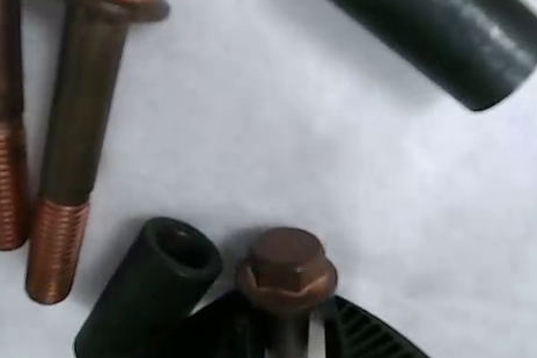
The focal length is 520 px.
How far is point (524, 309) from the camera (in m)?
0.124
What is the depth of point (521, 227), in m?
0.115
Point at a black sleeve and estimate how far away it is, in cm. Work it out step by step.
Position in the image: (149, 293)
Opposite edges: (109, 282), (178, 323)
Apparent size = √((178 - 109)² + (323 - 282)²) = 80 px
Actual size ≈ 1.7 cm
Distance = focal length · actual size / apparent size = 520 · 1.7 / 80 = 11.1 cm
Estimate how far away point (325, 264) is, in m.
0.110
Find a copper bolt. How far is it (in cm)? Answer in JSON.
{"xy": [288, 279], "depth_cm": 10.7}
